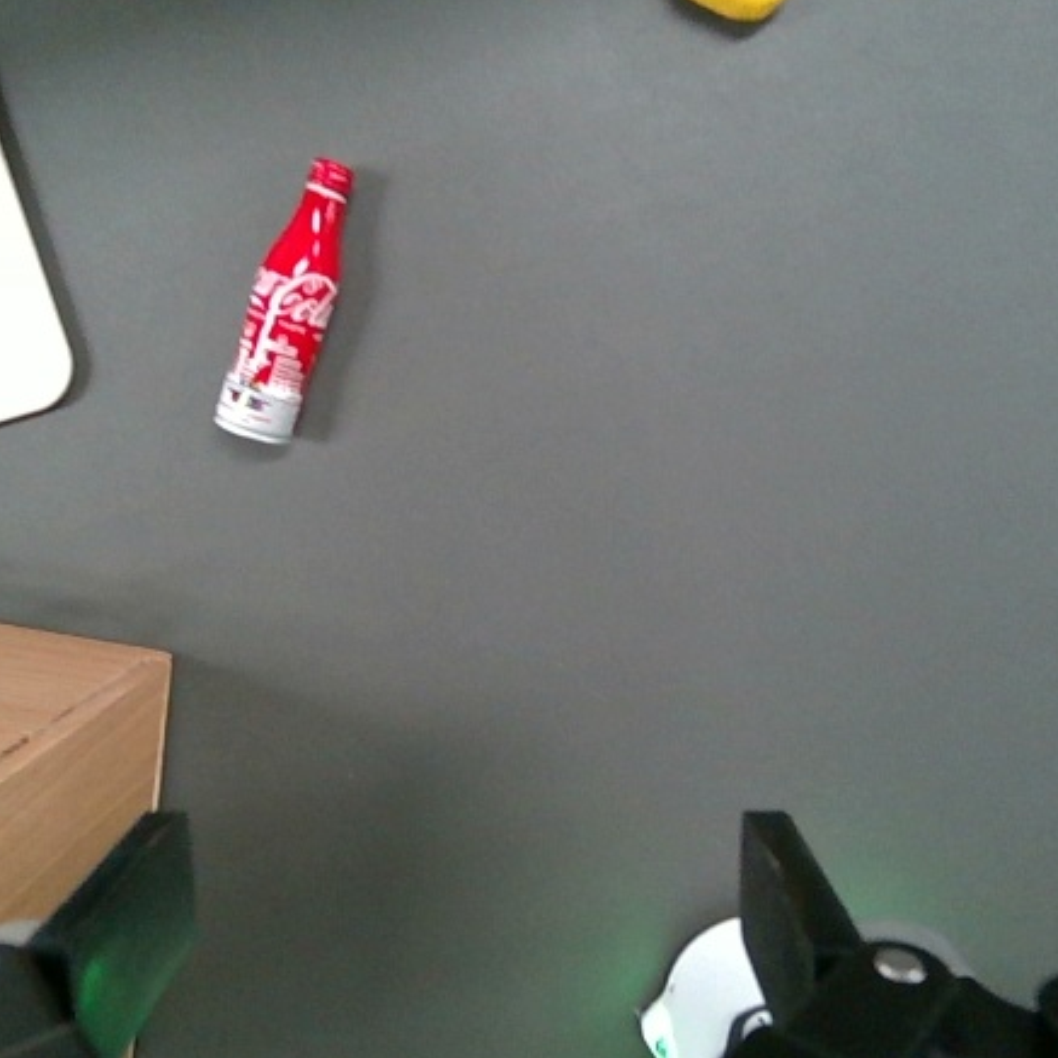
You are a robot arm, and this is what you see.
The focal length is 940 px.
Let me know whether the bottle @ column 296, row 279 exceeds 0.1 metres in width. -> no
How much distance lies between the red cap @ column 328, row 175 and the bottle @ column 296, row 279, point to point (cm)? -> 7.2 centimetres
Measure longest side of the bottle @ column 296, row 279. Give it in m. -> 0.190 metres
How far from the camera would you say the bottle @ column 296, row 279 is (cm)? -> 60.5 centimetres
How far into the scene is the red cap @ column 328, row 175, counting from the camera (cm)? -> 60.8 centimetres
